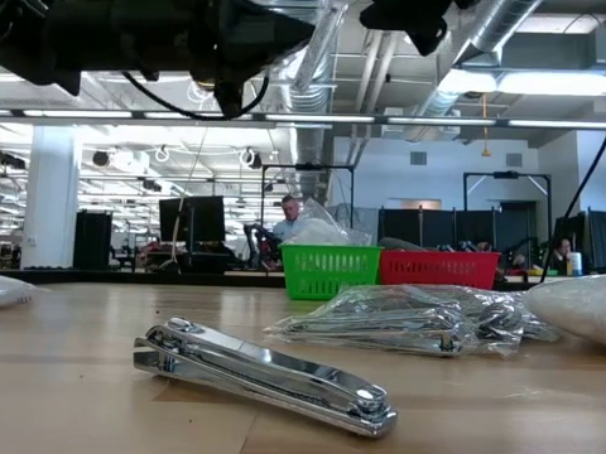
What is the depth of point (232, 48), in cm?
31.1
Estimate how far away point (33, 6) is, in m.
0.339
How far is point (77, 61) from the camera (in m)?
0.331
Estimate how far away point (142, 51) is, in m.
0.320
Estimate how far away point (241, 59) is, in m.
0.337
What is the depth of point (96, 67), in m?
0.340
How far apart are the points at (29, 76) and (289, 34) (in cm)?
23.2
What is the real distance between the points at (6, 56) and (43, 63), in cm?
3.5
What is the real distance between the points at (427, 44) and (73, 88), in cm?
32.5
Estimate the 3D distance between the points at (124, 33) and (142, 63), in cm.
2.6
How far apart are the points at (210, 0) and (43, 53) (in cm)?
14.1
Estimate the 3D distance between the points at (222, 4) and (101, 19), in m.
0.095
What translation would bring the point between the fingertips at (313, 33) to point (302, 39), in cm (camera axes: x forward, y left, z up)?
-0.4, 0.9, -0.7
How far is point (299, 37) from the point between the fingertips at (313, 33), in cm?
1.5
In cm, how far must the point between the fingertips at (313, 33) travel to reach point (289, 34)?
2.2
